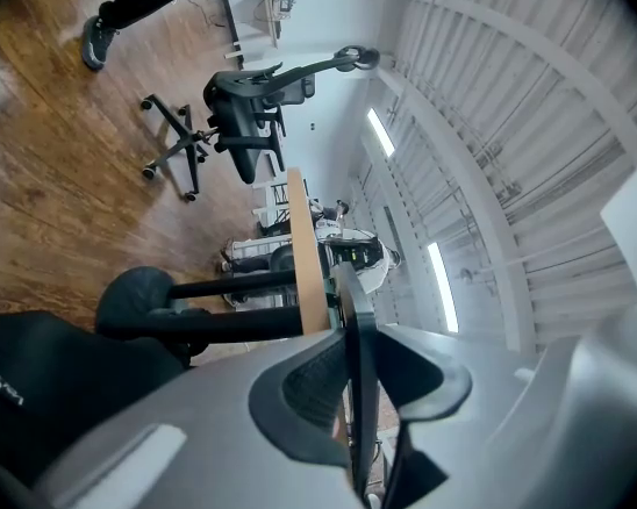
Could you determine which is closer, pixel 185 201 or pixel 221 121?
pixel 221 121

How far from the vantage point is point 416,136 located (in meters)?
2.419

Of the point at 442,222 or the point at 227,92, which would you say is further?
the point at 442,222

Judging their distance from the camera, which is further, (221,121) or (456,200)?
(456,200)

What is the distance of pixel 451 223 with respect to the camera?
7.307 ft

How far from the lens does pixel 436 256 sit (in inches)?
77.76

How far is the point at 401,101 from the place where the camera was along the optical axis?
2.008 m

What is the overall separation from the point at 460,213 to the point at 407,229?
1.268 m

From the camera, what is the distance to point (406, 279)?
11.862 ft

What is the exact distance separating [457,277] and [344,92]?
12.836 feet

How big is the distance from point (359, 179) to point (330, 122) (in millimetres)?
1842

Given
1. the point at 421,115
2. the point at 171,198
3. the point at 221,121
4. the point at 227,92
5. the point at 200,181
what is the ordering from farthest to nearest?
the point at 421,115 > the point at 200,181 > the point at 171,198 > the point at 221,121 > the point at 227,92

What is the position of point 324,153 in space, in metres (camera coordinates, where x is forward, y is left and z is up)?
(4.159, -0.189, 2.614)

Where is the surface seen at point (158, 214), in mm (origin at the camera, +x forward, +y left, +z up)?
(699, 833, 202)

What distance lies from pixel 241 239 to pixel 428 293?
318.1 cm

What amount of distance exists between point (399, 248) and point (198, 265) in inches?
145.59

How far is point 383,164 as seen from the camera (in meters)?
3.540

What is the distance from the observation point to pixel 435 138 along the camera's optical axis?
1786mm

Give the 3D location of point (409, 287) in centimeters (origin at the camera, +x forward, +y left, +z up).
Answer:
(352.3, -194.3, -71.7)

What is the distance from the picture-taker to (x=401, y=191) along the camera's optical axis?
3.324m

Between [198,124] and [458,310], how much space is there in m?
3.859

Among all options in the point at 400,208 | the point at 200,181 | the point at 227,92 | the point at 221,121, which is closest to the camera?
the point at 227,92

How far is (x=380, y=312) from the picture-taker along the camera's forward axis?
4497 mm
